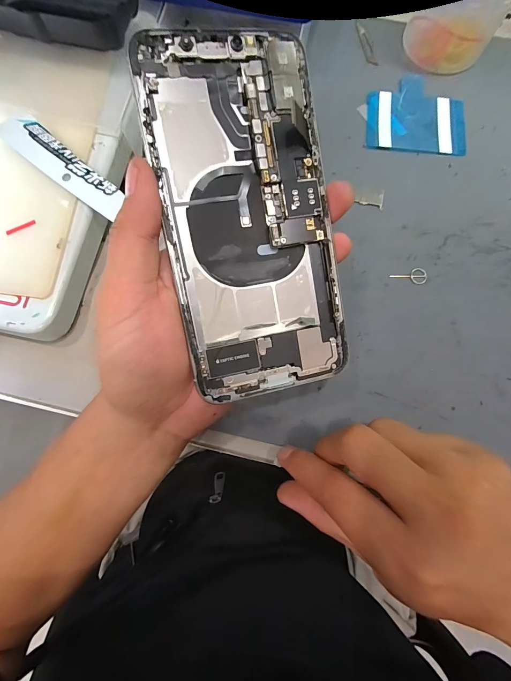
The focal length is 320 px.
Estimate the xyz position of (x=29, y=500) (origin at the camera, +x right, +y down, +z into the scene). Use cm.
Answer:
(-12.3, 8.7, 17.2)

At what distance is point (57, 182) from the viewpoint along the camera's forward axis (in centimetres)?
20.3

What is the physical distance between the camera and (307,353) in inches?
6.00

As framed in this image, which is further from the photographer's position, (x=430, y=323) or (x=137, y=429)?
(x=430, y=323)

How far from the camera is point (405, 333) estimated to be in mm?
207

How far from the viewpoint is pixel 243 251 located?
145mm

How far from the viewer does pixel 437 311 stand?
8.23 inches

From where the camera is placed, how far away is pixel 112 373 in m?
0.124

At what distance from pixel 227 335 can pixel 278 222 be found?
0.186 feet

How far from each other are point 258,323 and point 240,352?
0.017 m

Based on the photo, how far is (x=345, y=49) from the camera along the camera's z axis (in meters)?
0.255

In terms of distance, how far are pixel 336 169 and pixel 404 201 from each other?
0.054m

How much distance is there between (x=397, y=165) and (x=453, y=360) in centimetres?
14.6

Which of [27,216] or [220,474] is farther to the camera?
[220,474]

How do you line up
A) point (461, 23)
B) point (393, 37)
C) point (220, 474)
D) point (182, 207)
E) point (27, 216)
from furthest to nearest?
point (220, 474), point (393, 37), point (461, 23), point (27, 216), point (182, 207)

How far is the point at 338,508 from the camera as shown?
138 millimetres

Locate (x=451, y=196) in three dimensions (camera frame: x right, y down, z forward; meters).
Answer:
(0.140, -0.103, 0.226)

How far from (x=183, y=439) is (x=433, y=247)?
20.4 centimetres

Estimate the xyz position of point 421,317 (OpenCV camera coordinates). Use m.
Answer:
(0.110, -0.015, 0.209)

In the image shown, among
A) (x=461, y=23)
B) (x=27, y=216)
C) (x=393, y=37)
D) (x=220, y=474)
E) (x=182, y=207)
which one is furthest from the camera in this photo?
(x=220, y=474)

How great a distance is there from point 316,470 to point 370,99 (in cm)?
27.1

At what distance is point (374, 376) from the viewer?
20.0 centimetres
